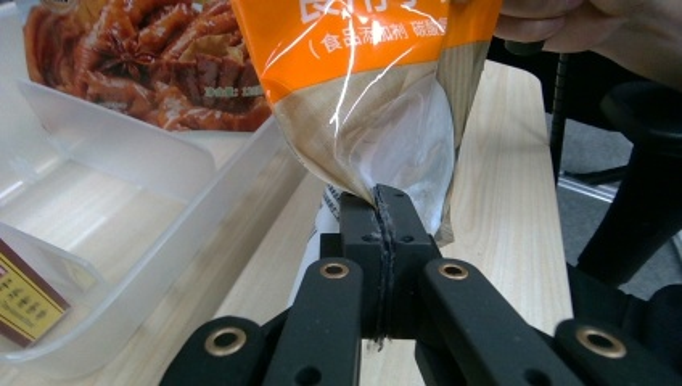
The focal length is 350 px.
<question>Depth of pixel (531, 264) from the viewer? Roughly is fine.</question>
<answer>Somewhere near 24 cm.</answer>
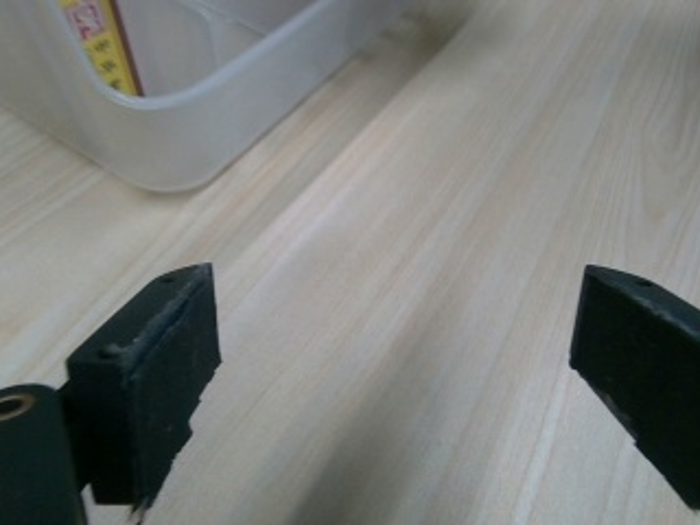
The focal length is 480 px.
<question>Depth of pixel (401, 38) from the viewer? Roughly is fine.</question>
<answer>Somewhere near 26 cm.</answer>
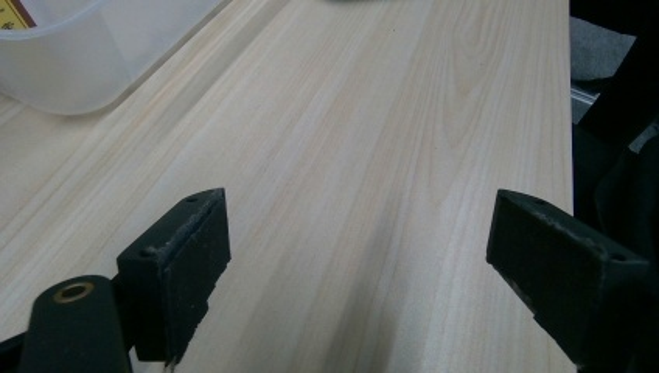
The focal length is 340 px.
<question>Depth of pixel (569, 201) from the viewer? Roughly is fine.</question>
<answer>Somewhere near 17 cm.</answer>
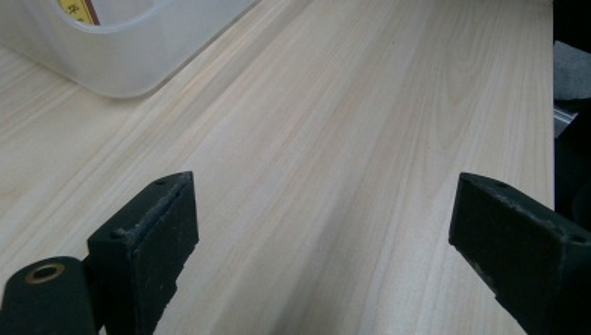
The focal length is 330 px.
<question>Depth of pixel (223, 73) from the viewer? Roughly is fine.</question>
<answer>Somewhere near 20 cm.</answer>
